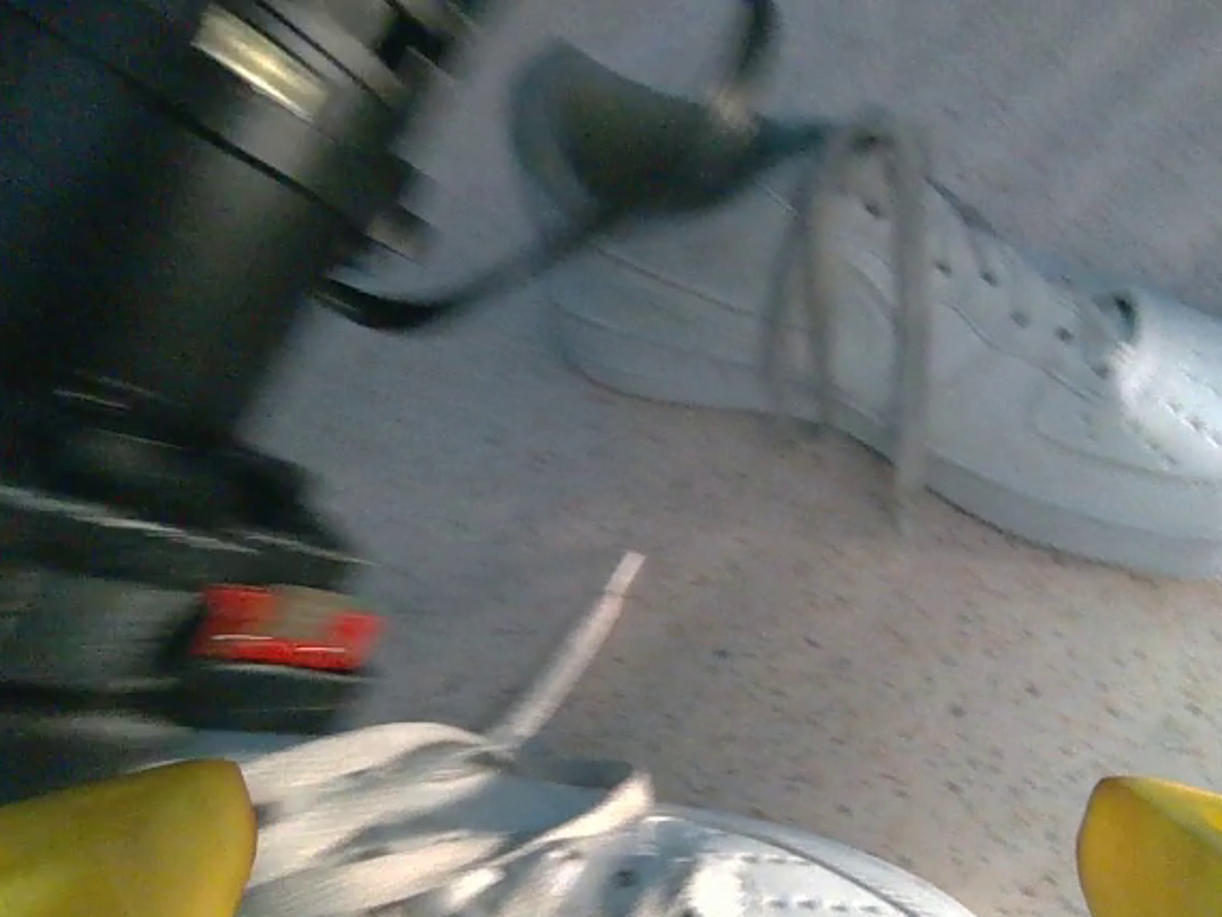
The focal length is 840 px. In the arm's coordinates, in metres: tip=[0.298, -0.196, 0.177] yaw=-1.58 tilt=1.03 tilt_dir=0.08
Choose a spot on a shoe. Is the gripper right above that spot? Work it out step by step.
Shoe: at (1133, 432)
Where the gripper would land: (727, 912)
Gap right in the image ≈ 0.115 m
Gap up in the image ≈ 0.120 m
Image right, in the arm's axes = (cos(yaw), sin(yaw)) = (cos(-1.58), sin(-1.58)) = (-0.009, -1.000)
Image up, in the arm's axes = (-sin(yaw), cos(yaw)) = (1.000, -0.009)
Move = gap right · image right + gap up · image up = 0.115 · (-0.009, -1.000) + 0.120 · (1.000, -0.009) = (0.119, -0.116) m
Goal = tip + move = (0.298, -0.196) + (0.119, -0.116) = (0.417, -0.312) m
Length of the move = √(0.119² + (-0.116)²) = 0.166 m
Lined up (within 0.02 m)? 0.166 ≥ 0.02, so no
